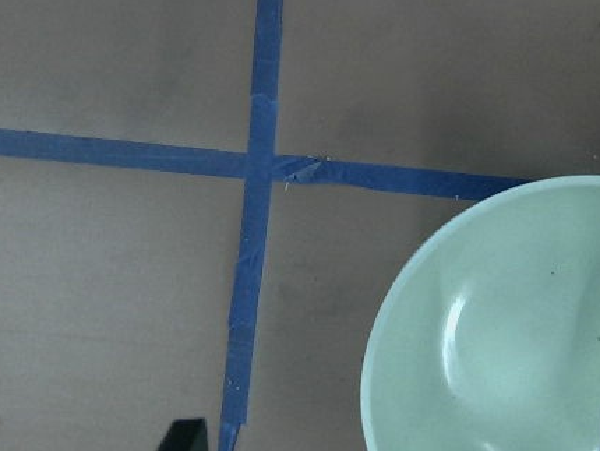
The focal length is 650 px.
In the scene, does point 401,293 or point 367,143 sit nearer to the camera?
point 401,293

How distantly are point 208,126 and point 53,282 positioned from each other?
85 mm

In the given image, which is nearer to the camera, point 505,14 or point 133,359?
point 505,14

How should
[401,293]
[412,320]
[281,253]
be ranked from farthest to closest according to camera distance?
1. [281,253]
2. [412,320]
3. [401,293]

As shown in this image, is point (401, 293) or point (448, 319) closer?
point (401, 293)

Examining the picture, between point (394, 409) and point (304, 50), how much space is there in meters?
0.133

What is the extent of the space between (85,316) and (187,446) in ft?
0.458

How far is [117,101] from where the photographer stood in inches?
9.76

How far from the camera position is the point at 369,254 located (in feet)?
0.826

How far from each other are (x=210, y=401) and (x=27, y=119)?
129 mm

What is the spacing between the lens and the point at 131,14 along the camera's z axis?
0.243 metres

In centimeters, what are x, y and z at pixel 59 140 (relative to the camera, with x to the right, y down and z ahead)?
(-9.0, -3.2, 25.1)

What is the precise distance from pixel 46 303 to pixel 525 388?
7.44 inches

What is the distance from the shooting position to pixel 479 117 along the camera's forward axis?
24.2 cm

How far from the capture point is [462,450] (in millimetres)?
244

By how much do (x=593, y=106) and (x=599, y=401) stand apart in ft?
0.376

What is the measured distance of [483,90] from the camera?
240 mm

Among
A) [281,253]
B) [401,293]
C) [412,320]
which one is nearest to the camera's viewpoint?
[401,293]

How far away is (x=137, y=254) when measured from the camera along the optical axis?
0.841 ft

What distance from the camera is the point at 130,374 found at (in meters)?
0.264

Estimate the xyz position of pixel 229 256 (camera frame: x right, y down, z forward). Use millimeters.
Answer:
(-27, 12, 255)

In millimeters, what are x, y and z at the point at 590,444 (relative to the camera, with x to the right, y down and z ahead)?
(112, 85, 246)

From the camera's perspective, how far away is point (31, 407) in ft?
0.878
